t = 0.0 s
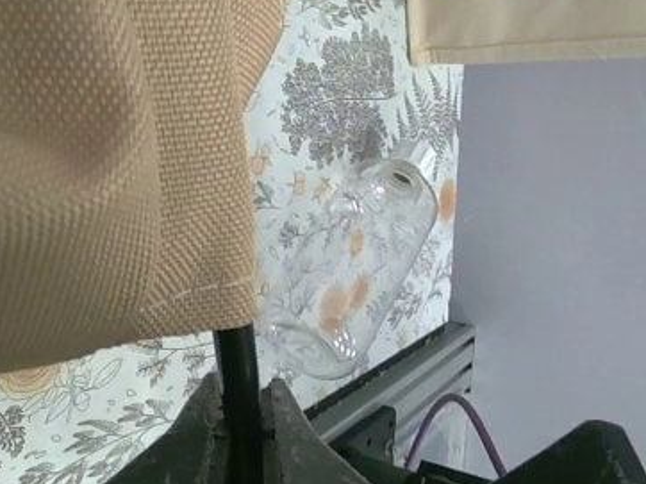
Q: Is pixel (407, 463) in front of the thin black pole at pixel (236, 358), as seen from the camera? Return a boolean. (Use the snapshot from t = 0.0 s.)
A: False
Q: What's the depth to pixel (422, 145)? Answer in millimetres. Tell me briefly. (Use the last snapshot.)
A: Pixel (422, 145) sits 499 mm from the camera.
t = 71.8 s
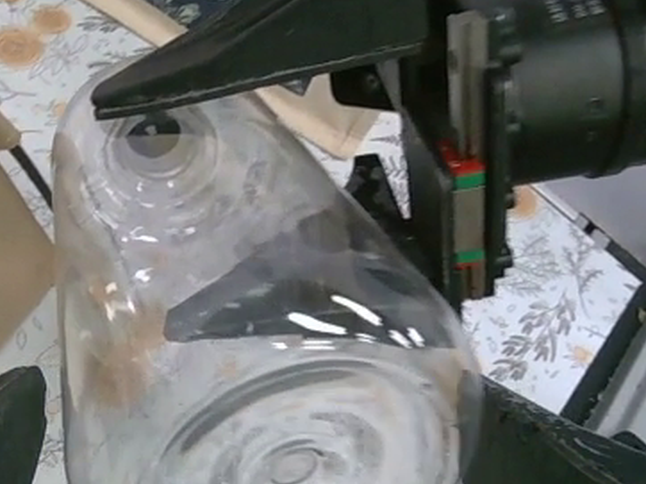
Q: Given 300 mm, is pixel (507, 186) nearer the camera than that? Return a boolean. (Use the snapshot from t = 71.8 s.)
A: True
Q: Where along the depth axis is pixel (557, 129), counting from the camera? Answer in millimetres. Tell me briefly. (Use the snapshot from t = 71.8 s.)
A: Pixel (557, 129) sits 197 mm from the camera.
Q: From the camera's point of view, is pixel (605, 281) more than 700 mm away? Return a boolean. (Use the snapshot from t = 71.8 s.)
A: False
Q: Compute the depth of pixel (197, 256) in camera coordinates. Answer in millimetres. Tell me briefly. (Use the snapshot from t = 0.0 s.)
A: Pixel (197, 256) appears at a camera distance of 107 mm.
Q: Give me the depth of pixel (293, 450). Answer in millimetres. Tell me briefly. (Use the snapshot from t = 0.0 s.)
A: The camera sees pixel (293, 450) at a depth of 96 mm.
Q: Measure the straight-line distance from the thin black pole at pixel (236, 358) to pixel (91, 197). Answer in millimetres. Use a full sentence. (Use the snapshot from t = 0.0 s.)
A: Measured in 3D, the distance from the thin black pole at pixel (236, 358) to pixel (91, 197) is 36 mm.
